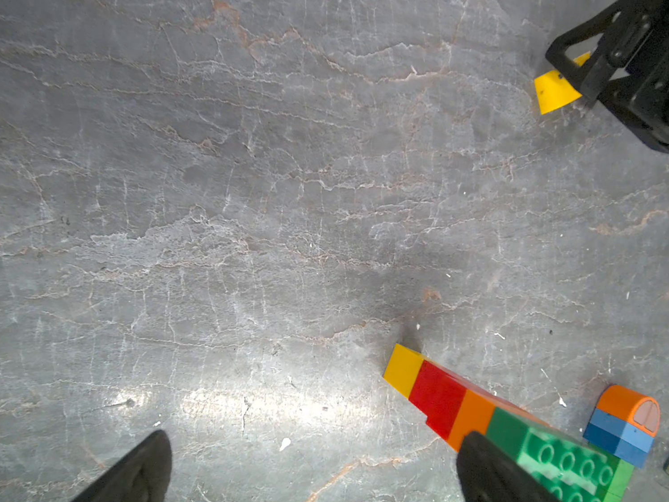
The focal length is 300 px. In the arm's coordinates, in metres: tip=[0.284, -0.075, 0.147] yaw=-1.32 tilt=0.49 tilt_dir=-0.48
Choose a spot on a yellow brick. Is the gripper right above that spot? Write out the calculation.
Yellow brick: at (405, 364)
Going straight down, the gripper lands at: (255, 324)
Offset right in the image ~ 0.116 m
Offset up in the image ~ -0.037 m
Image right, in the arm's axes = (cos(yaw), sin(yaw)) = (cos(-1.32), sin(-1.32)) = (0.248, -0.969)
Image up, in the arm's axes = (-sin(yaw), cos(yaw)) = (0.969, 0.248)
Move = offset right * image right + offset up * image up = 0.116 * (0.248, -0.969) + (-0.037) * (0.969, 0.248) = (-0.007, -0.122) m
Goal = tip + move = (0.284, -0.075) + (-0.007, -0.122) = (0.277, -0.197) m
Length of the move = sqrt((-0.007)**2 + (-0.122)**2) = 0.122 m
Lined up (within 0.02 m)? 0.122 >= 0.02, so no
